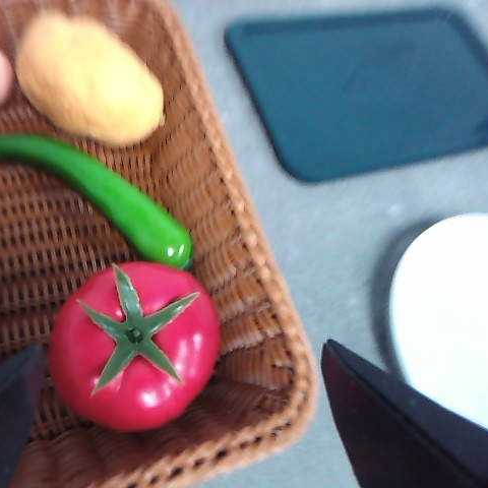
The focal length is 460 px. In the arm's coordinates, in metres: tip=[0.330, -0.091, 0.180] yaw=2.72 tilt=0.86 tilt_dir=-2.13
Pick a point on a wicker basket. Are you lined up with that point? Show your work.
Wicker basket: at (253, 255)
Going straight down, the gripper lands at: (157, 406)
Offset right in the picture ≈ 0.051 m
Offset up in the picture ≈ 0.078 m
Picture right, in the arm's axes = (cos(yaw), sin(yaw)) = (cos(2.72), sin(2.72)) = (-0.912, 0.409)
Picture up, in the arm's axes = (-sin(yaw), cos(yaw)) = (-0.409, -0.912)
Move = offset right × picture right + offset up × picture up = 0.051 × (-0.912, 0.409) + 0.078 × (-0.409, -0.912) = (-0.078, -0.050) m
Target = tip + move = (0.330, -0.091) + (-0.078, -0.050) = (0.252, -0.141) m
Distance to move = √((-0.078)² + (-0.050)²) = 0.093 m
Lined up (within 0.02 m)? 0.093 ≥ 0.02, so no
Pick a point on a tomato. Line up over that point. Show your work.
Tomato: at (136, 347)
Going straight down, the gripper lands at: (157, 406)
Offset right in the picture ≈ -0.010 m
Offset up in the picture ≈ 0.023 m
Picture right, in the arm's axes = (cos(yaw), sin(yaw)) = (cos(2.72), sin(2.72)) = (-0.912, 0.409)
Picture up, in the arm's axes = (-sin(yaw), cos(yaw)) = (-0.409, -0.912)
Move = offset right × picture right + offset up × picture up = -0.010 × (-0.912, 0.409) + 0.023 × (-0.409, -0.912) = (0.000, -0.025) m
Target = tip + move = (0.330, -0.091) + (0.000, -0.025) = (0.330, -0.116) m
Distance to move = √(0.000² + (-0.025)²) = 0.025 m
Lined up before the move (within 0.02 m)? 0.025 ≥ 0.02, so no
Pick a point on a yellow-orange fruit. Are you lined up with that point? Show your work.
Yellow-orange fruit: at (89, 77)
Going straight down, the gripper lands at: (157, 406)
Offset right in the picture ≈ -0.043 m
Offset up in the picture ≈ 0.177 m
Picture right, in the arm's axes = (cos(yaw), sin(yaw)) = (cos(2.72), sin(2.72)) = (-0.912, 0.409)
Picture up, in the arm's axes = (-sin(yaw), cos(yaw)) = (-0.409, -0.912)
Move = offset right × picture right + offset up × picture up = -0.043 × (-0.912, 0.409) + 0.177 × (-0.409, -0.912) = (-0.033, -0.179) m
Target = tip + move = (0.330, -0.091) + (-0.033, -0.179) = (0.297, -0.270) m
Distance to move = √((-0.033)² + (-0.179)²) = 0.182 m
Lined up (within 0.02 m)? 0.182 ≥ 0.02, so no
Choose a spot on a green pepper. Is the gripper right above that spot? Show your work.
Green pepper: at (81, 183)
Going straight down, the gripper lands at: (157, 406)
Offset right in the picture ≈ -0.044 m
Offset up in the picture ≈ 0.128 m
Picture right, in the arm's axes = (cos(yaw), sin(yaw)) = (cos(2.72), sin(2.72)) = (-0.912, 0.409)
Picture up, in the arm's axes = (-sin(yaw), cos(yaw)) = (-0.409, -0.912)
Move = offset right × picture right + offset up × picture up = -0.044 × (-0.912, 0.409) + 0.128 × (-0.409, -0.912) = (-0.012, -0.135) m
Target = tip + move = (0.330, -0.091) + (-0.012, -0.135) = (0.318, -0.226) m
Distance to move = √((-0.012)² + (-0.135)²) = 0.136 m
Lined up (within 0.02 m)? 0.136 ≥ 0.02, so no
